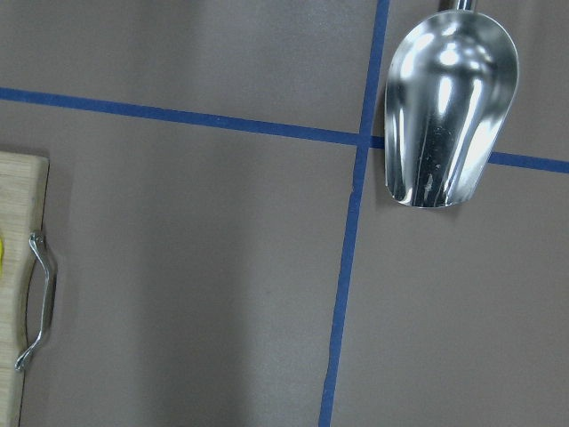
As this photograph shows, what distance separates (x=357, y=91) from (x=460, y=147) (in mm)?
95

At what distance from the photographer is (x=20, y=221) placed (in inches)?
13.16

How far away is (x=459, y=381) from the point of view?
353 millimetres

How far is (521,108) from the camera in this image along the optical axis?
34.5 cm

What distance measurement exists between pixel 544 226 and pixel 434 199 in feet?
0.342

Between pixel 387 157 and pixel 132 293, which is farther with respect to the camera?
pixel 132 293

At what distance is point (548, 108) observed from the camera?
344 millimetres

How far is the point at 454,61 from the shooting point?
0.308 m

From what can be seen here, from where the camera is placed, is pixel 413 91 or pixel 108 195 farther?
pixel 108 195

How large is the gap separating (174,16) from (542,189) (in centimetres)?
34.4

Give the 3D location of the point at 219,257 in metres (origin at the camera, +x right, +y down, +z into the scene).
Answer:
(-0.057, 0.039, 0.351)

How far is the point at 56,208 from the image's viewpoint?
1.149 ft

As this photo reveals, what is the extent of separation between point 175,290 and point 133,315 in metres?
0.042

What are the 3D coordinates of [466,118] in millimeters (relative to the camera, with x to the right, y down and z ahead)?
(138, -71, 314)

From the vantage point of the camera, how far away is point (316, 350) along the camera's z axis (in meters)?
0.353

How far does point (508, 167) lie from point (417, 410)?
222 mm

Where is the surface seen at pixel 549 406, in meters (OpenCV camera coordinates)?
(0.229, 0.169, 0.353)

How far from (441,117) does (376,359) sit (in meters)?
0.207

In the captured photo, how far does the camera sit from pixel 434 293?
351mm

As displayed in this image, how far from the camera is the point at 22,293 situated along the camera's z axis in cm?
34.2
